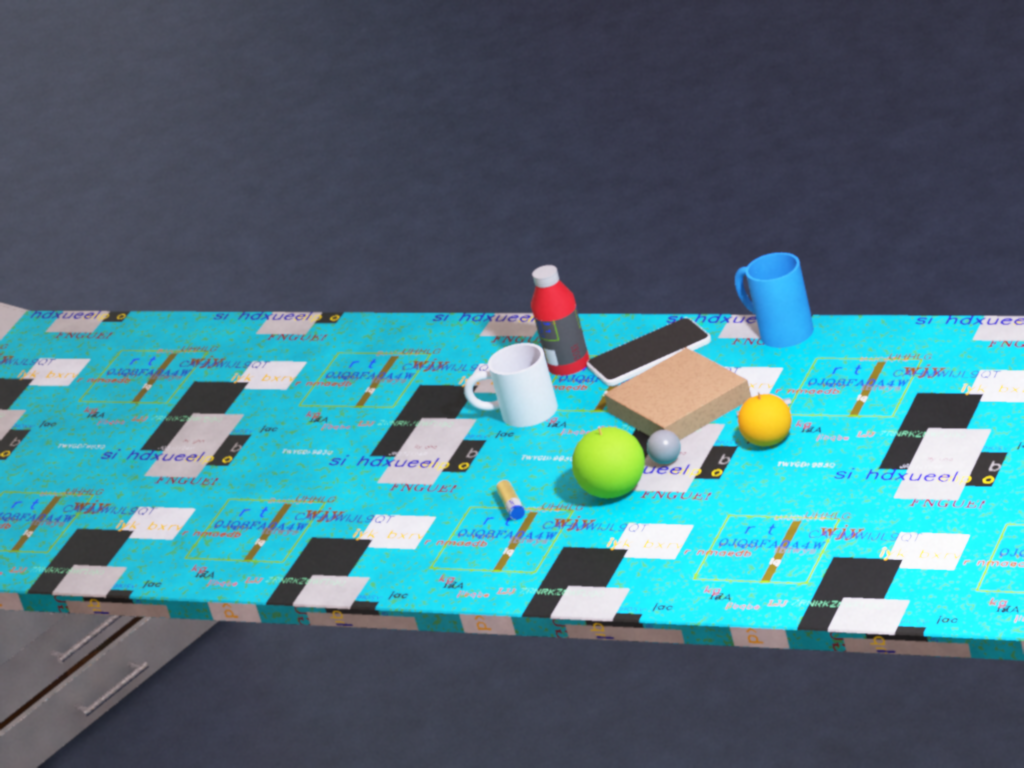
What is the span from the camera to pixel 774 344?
424.3 centimetres

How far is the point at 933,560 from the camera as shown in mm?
3792

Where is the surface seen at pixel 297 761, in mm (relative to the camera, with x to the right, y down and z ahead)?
(-322, 567, 5277)

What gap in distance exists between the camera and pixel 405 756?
5.224 m

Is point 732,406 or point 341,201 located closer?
point 732,406

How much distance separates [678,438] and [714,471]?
6.2cm

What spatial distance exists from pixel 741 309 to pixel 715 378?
6.426ft

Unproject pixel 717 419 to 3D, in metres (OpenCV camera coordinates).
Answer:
(0.242, 0.042, 4.138)

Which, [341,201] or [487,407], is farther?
[341,201]

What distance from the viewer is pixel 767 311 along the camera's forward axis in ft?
13.843

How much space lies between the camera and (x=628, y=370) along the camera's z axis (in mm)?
4264

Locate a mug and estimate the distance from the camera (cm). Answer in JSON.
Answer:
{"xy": [777, 299], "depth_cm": 420.6}

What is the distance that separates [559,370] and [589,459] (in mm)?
317

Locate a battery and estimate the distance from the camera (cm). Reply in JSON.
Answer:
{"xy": [510, 500], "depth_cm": 405.8}

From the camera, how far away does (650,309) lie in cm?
618.4

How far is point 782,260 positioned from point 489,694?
4.203ft

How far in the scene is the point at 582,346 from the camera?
4.299m

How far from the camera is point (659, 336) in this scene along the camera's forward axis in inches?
169.92

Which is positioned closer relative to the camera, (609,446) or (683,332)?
(609,446)
